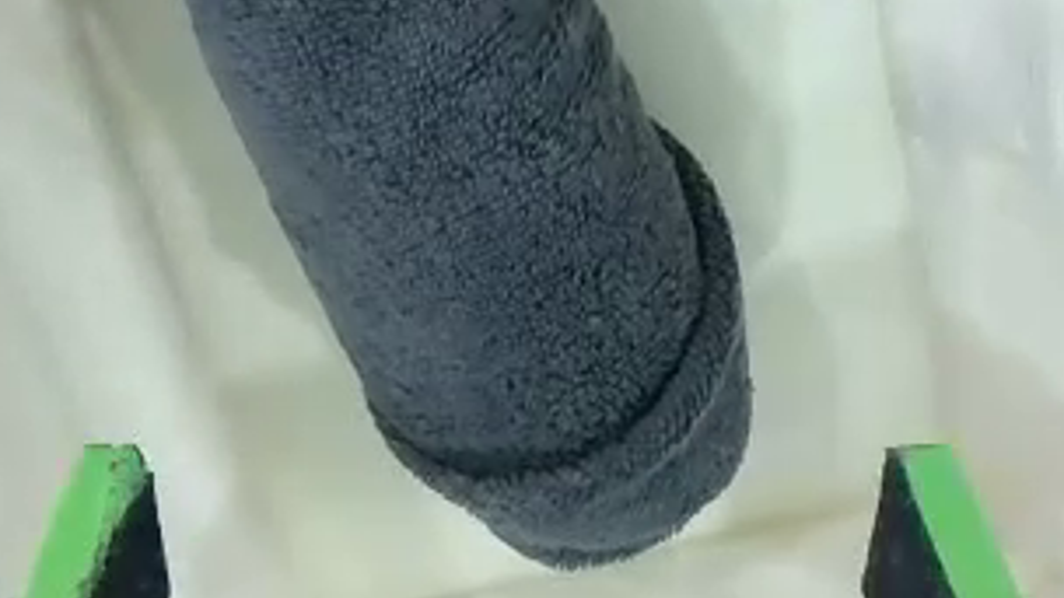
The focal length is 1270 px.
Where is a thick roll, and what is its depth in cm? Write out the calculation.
Pixel: (446, 61)
Edge pixels: (242, 138), (601, 10)
Span in the image = √((601 − 242)² + (138 − 10)²) = 381 px
True span ≈ 6.5 cm
Distance = focal length × true span / span in the image = 1270 × 6.5 / 381 = 21.7 cm
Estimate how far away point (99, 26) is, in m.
0.275
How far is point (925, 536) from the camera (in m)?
0.117
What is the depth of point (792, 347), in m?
0.320
